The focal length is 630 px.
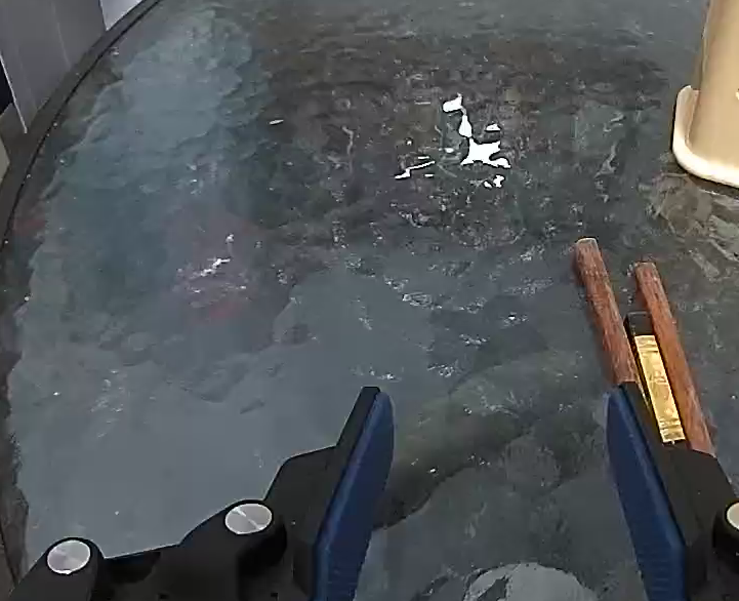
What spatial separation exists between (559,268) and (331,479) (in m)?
0.115

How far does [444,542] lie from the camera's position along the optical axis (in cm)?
13.9

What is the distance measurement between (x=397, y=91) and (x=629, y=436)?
0.630 ft

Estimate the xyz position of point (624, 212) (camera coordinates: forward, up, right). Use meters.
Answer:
(0.198, 0.029, 0.086)

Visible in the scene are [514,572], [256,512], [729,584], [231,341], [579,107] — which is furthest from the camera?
[579,107]

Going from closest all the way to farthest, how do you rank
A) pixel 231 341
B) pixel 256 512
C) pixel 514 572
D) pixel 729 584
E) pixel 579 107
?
pixel 729 584
pixel 256 512
pixel 514 572
pixel 231 341
pixel 579 107

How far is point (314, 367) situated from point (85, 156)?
14.5 cm

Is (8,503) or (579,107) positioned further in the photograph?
(579,107)

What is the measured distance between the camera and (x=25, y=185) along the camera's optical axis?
9.08 inches

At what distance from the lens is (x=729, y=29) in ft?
0.531

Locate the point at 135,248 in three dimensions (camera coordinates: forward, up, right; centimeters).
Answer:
(20.4, 1.6, -8.0)

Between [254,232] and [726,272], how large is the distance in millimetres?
155

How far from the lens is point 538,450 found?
0.494ft

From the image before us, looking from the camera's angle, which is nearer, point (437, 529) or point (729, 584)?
point (729, 584)

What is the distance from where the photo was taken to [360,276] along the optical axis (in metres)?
0.190

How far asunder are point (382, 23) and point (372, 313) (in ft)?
0.579

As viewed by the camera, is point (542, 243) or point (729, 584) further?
point (542, 243)

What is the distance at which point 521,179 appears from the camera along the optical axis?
0.698 ft

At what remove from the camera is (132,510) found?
14.9 centimetres

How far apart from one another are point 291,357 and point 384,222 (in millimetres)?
57

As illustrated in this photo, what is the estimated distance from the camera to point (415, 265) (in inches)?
7.55

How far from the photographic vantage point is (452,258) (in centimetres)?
19.2

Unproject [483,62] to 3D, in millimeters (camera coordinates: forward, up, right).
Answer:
(263, 106, 48)
